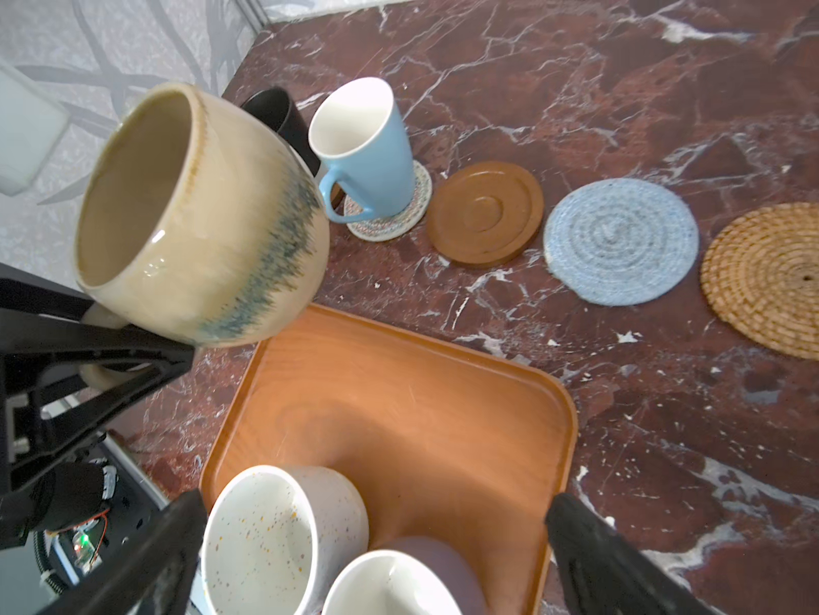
Question: how far in front of the tool tip is the grey-blue coaster at (620, 231), along the approach
Answer: Around 21.5 centimetres to go.

Question: how far left or right do the fingers have to go to be in line with the brown coaster at (487, 206)
Answer: Looks like 11.9 centimetres to the right.

Question: The gripper tips — how far from the cup at (378, 142)?
Answer: 26.8 centimetres away.

Question: What's the left-right and up-down distance between where the gripper is pointing and the grey-blue coaster at (620, 231)?
Answer: Needs 20.7 centimetres to the right and 1.4 centimetres up to point at the grey-blue coaster at (620, 231).

Question: The brown coaster at (487, 206): how far in front of the fingers, along the direction the hand points?
Answer: That'd be 28.3 centimetres.

Question: How far vertically does the brown coaster at (487, 206) sit from the gripper's forward line, in the gripper's own frame?
Answer: Looks like 1.9 centimetres up.

